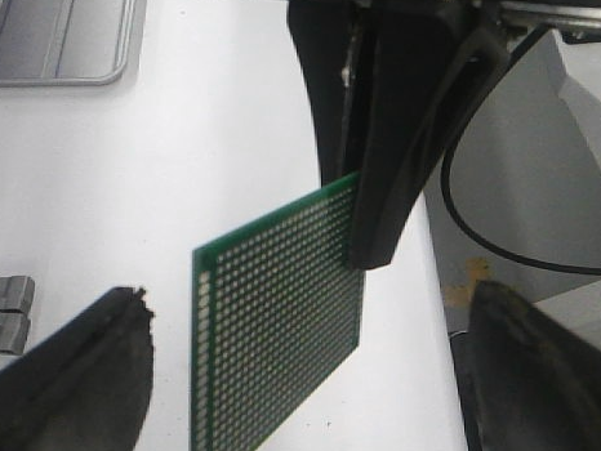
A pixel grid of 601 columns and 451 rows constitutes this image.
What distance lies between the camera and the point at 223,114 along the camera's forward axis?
400 millimetres

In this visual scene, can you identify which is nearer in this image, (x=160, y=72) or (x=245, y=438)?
(x=245, y=438)

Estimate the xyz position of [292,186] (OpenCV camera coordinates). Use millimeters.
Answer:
(-5, -23, 375)

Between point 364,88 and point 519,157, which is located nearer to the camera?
point 364,88

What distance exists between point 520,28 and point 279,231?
8.6cm

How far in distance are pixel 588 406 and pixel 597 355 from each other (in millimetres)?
12

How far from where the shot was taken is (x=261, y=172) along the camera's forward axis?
1.247 feet

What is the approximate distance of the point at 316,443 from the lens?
311 mm

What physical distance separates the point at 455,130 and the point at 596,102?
29.1 centimetres

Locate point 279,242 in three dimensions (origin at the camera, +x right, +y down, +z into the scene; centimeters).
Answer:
(-0.5, 0.4, 14.2)

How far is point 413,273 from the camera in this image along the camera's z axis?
35.0 cm

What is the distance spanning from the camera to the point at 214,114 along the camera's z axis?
15.75 inches

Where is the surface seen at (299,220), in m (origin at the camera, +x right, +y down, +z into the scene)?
(0.000, -0.001, 0.147)

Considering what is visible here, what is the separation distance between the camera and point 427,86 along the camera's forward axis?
14.9 centimetres

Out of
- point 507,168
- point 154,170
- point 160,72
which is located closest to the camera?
point 154,170

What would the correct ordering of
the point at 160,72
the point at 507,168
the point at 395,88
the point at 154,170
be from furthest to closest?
the point at 507,168, the point at 160,72, the point at 154,170, the point at 395,88

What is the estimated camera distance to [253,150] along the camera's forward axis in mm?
387

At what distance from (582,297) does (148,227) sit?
65.0 centimetres

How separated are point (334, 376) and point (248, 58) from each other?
0.716 ft

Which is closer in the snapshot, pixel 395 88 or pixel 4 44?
pixel 395 88

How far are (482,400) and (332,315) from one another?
68mm

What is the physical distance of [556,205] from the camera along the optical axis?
1.239 m

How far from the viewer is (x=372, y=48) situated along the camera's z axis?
16.1 centimetres
